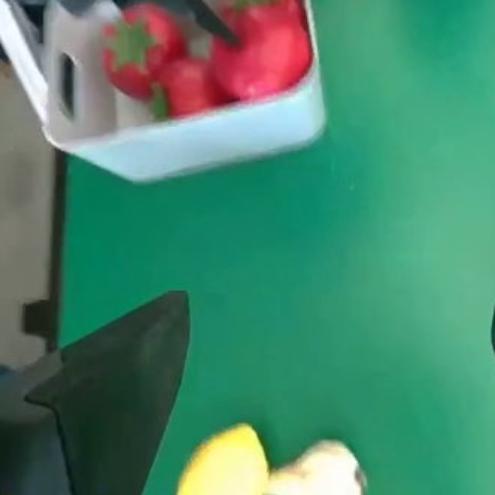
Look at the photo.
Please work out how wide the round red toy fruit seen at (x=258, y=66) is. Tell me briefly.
Something like 6.4 cm.
